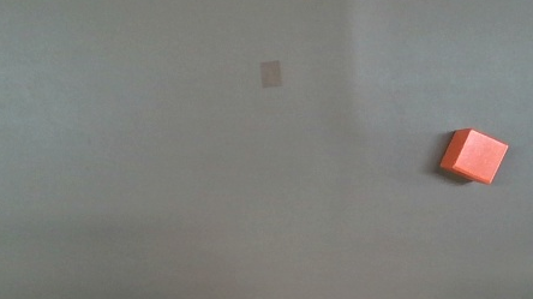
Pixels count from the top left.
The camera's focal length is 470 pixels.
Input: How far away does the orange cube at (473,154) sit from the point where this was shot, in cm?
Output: It's roughly 53cm from the lens.
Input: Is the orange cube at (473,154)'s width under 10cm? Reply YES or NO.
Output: YES
